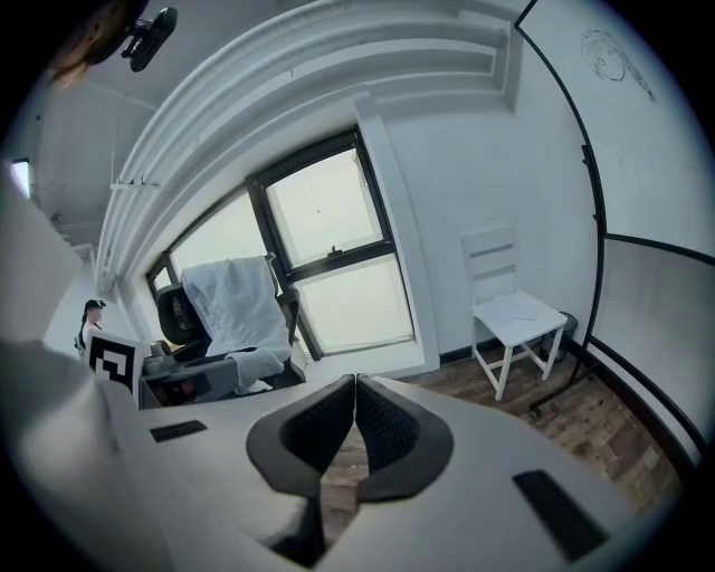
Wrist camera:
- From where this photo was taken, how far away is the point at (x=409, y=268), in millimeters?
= 906
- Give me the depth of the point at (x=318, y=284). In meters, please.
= 1.364
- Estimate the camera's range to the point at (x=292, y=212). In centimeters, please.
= 121.4
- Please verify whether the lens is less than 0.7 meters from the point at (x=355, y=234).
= No
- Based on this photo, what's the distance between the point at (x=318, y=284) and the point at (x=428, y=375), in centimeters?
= 108.5
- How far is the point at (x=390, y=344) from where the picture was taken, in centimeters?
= 141.8
